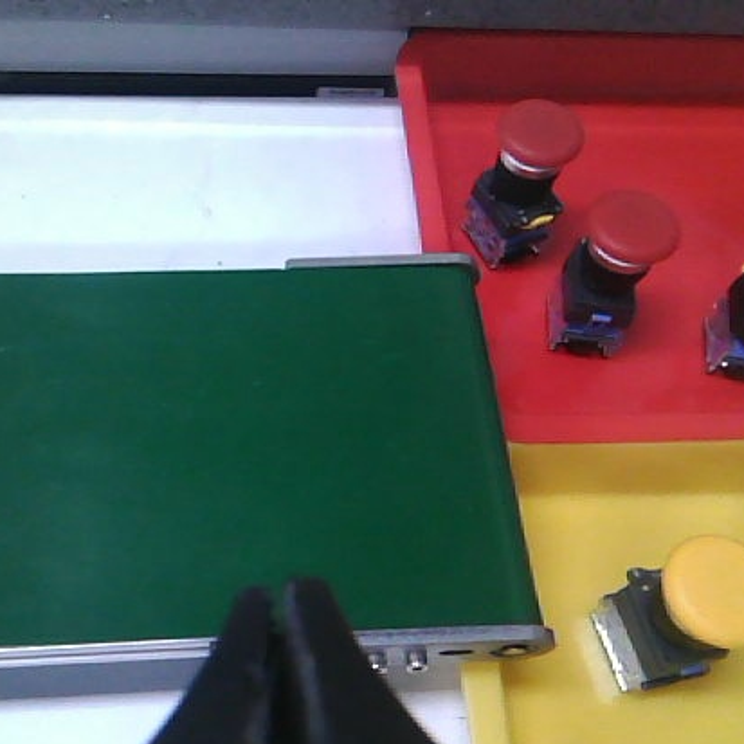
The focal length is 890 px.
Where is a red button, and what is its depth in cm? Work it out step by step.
Position in the image: (539, 130)
Edge pixels: (499, 134), (582, 134)
Apparent size = 582 − 499 = 83 px
Physical size ≈ 3.6 cm
Distance = focal length × physical size / apparent size = 890 × 3.6 / 83 = 38.6 cm
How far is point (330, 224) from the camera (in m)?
0.462
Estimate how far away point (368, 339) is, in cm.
34.6
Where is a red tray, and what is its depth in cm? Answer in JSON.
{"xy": [735, 130], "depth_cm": 50.2}
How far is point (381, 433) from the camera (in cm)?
32.6
